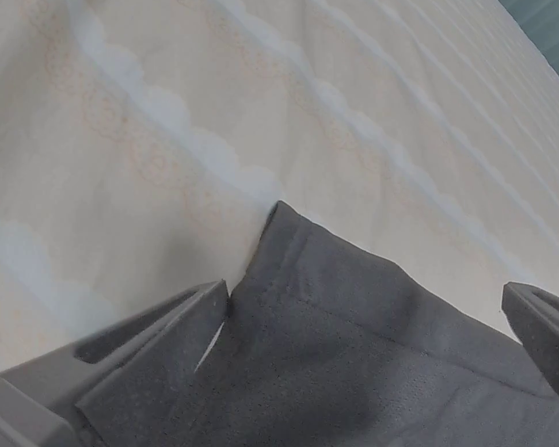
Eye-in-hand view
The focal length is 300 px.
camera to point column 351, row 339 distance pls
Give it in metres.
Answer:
0.121 m
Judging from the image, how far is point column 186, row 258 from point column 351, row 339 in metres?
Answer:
0.071 m
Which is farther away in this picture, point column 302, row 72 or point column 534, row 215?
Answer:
point column 534, row 215
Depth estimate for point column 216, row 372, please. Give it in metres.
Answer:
0.104 m
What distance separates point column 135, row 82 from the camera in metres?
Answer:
0.120 m
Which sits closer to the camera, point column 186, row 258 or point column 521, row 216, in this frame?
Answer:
point column 186, row 258
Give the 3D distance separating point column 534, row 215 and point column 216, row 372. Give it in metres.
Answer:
0.316 m
